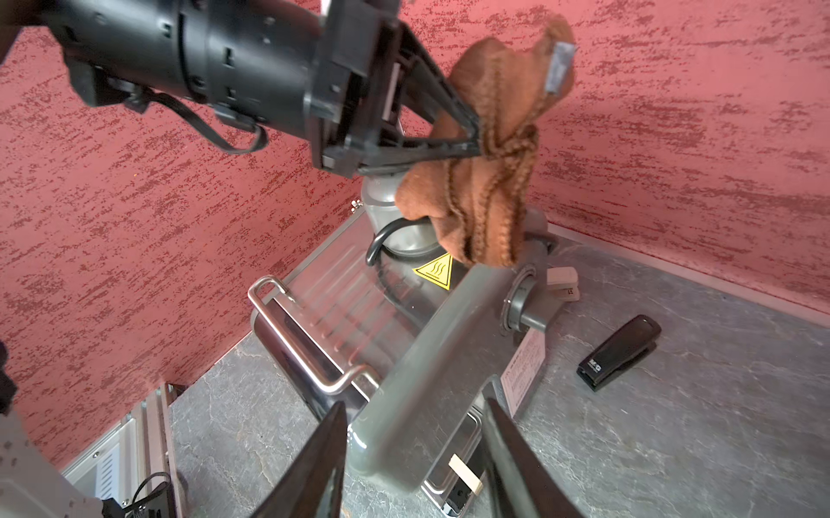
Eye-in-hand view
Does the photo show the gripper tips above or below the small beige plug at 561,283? Below.
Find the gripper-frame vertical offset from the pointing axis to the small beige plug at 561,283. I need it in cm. 13.7 centimeters down.
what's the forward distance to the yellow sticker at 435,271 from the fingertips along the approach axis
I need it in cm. 11.5 centimeters.
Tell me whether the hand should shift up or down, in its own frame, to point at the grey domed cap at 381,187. Up.
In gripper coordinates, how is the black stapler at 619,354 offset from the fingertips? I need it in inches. 9.8 inches right, then 6.6 inches down, then 7.9 inches forward.
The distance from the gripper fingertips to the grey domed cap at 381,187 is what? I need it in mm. 144 millimeters.
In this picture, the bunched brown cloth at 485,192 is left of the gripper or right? Right.
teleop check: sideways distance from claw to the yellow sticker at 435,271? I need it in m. 0.017 meters right.
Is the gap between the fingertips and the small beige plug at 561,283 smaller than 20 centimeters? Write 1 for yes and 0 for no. 0
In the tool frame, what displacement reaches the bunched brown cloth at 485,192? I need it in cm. 4.2 centimeters right, then 4.3 centimeters up, then 10.2 centimeters forward.
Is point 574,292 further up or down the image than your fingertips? Up.
